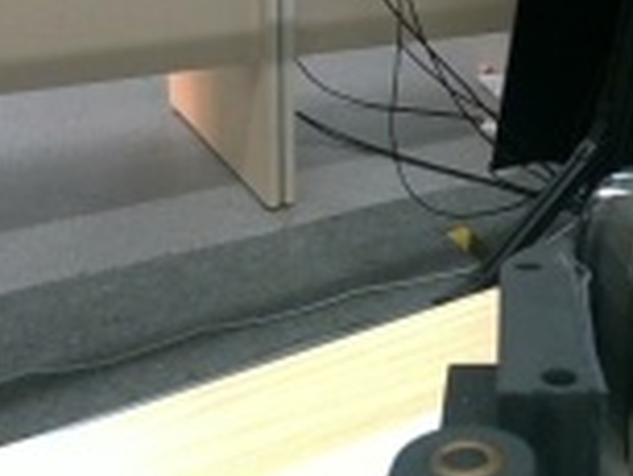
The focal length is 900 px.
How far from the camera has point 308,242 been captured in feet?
6.064

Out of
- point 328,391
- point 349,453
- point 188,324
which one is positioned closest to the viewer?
point 349,453

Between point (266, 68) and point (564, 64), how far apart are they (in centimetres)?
56.8

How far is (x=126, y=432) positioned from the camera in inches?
19.22

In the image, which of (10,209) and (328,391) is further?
(10,209)

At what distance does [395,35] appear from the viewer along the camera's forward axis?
72.61 inches

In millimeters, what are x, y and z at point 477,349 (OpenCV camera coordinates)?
(98, 68, 539)

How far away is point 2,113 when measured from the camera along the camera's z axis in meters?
2.324

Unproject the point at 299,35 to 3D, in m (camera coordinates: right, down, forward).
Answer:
(-0.023, -0.385, 1.763)

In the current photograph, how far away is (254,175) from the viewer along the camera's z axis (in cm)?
196.4

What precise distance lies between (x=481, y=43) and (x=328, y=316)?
0.806m

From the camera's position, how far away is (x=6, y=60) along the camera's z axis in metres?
1.597

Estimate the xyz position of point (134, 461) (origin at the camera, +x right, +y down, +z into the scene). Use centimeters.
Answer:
(-8.6, 11.0, 47.0)

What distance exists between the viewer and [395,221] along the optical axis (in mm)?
1912

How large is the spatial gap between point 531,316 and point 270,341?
150.1cm

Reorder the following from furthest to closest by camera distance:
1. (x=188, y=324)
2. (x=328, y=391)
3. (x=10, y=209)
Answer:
(x=10, y=209) > (x=188, y=324) > (x=328, y=391)

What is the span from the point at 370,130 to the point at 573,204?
75.8cm

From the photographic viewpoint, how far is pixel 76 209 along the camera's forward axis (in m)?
1.947

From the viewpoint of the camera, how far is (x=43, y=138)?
2218 mm

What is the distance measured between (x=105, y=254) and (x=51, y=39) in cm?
41.0

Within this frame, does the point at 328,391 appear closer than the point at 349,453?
No

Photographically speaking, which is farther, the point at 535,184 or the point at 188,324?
the point at 535,184

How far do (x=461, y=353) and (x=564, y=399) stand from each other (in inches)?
18.55
